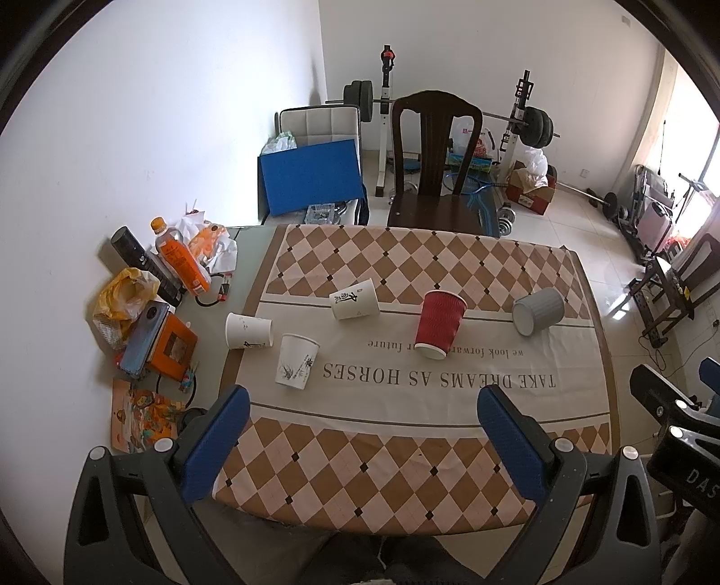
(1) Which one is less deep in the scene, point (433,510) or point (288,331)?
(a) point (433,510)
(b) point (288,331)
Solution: (a) point (433,510)
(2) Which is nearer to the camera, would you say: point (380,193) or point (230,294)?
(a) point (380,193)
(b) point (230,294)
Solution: (b) point (230,294)
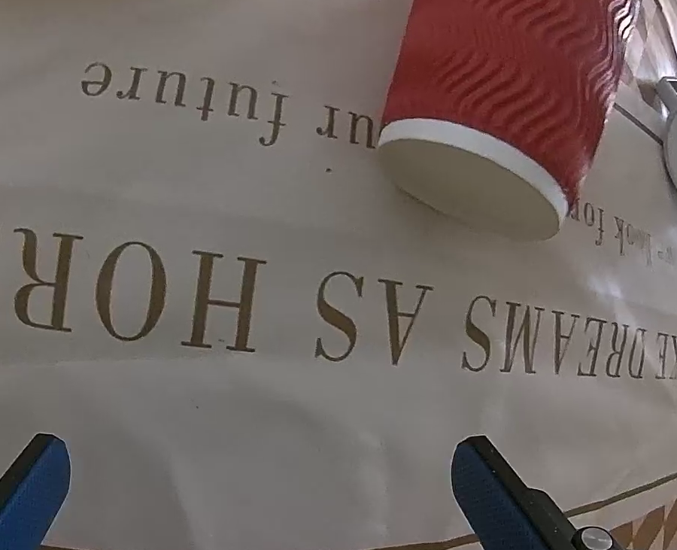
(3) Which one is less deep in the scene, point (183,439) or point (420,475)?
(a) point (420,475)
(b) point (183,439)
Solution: (b) point (183,439)
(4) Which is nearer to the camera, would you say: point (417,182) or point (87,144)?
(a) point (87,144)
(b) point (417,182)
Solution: (a) point (87,144)
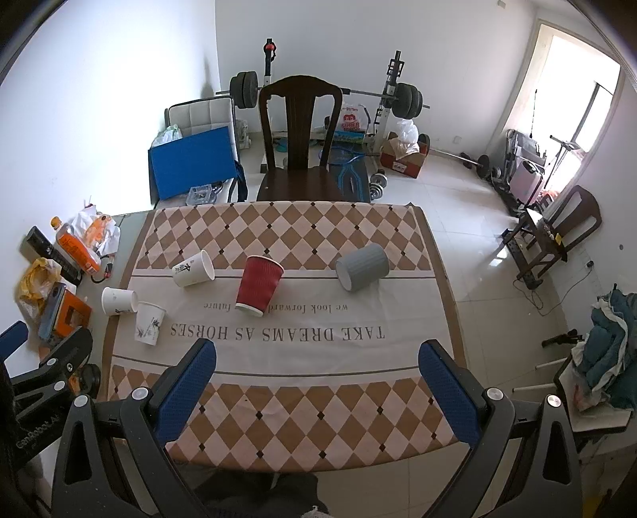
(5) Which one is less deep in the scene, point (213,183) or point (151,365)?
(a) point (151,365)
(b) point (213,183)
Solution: (a) point (151,365)
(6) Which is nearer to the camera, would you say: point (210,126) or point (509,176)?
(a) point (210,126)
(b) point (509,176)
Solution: (a) point (210,126)
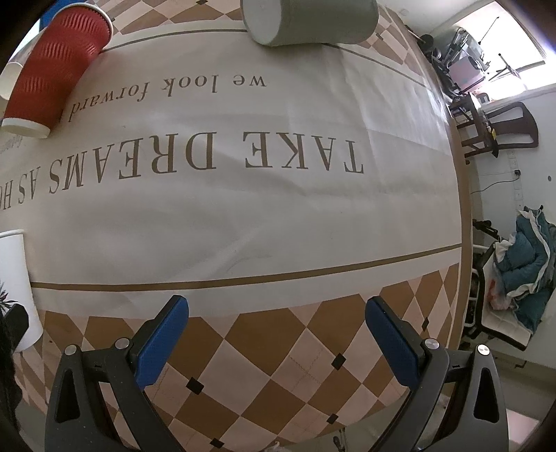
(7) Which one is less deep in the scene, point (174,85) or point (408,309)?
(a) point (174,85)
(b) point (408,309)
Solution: (a) point (174,85)
